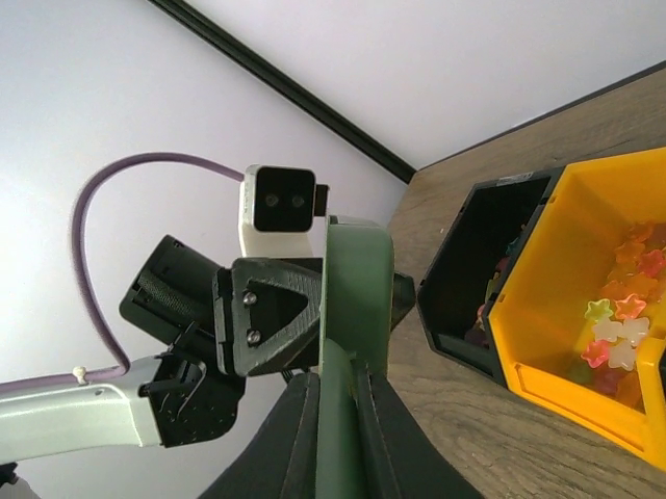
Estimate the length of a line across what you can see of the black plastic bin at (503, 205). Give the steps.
Physical size ≈ 18.3 cm
Edge pixels: (456, 360), (504, 178)
Size in pixels = √((504 − 456)² + (360 − 178)²) = 188 px
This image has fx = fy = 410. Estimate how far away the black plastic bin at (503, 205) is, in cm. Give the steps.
Distance from the camera = focal length × physical size / size in pixels = 410 × 18.3 / 188 = 39.9 cm
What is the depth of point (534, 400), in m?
0.288
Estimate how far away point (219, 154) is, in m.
0.785
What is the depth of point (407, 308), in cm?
20.3
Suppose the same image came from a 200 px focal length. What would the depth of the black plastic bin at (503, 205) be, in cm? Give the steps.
Distance from the camera = focal length × physical size / size in pixels = 200 × 18.3 / 188 = 19.5 cm
